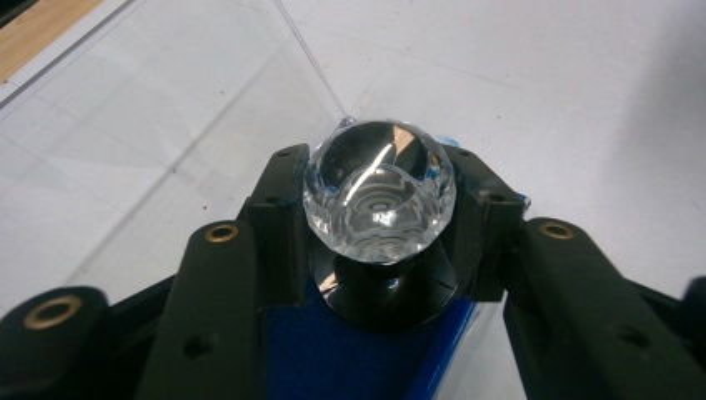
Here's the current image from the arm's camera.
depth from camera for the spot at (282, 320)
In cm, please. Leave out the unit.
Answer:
13.0
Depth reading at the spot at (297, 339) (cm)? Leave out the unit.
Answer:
12.7
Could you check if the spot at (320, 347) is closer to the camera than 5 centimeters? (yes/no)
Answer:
No.
